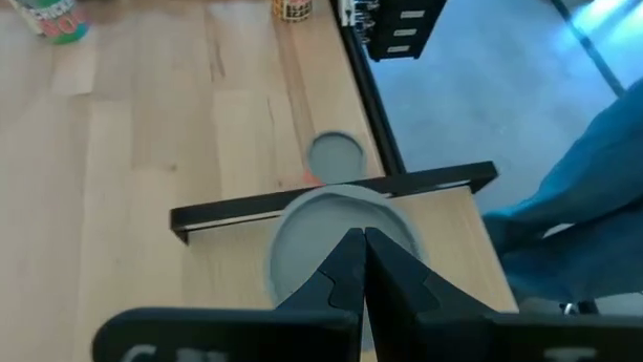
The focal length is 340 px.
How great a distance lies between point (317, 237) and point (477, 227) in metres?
0.143

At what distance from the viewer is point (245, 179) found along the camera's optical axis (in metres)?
0.392

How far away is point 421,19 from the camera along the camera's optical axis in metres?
0.662

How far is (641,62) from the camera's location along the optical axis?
6.092ft

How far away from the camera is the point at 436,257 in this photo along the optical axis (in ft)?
0.723

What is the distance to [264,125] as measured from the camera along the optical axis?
1.402 feet

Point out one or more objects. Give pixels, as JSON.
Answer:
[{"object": "can", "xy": [293, 3]}]

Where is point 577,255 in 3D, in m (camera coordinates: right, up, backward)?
(0.578, -0.168, -0.745)

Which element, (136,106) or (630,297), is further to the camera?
(630,297)

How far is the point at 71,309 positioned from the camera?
319mm

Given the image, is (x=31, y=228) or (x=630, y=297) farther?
(x=630, y=297)

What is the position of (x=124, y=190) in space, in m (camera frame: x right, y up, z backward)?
(-0.215, -0.010, -0.372)

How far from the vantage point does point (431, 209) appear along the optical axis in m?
0.235

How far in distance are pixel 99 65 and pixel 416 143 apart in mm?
1229

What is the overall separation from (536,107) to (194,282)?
1.879m

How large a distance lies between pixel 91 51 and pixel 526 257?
1021 millimetres

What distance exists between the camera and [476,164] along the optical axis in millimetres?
218
